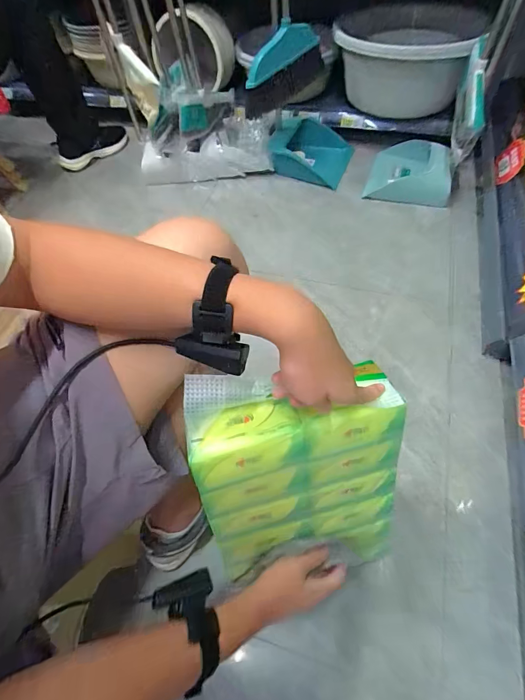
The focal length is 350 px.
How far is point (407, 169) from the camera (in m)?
1.063
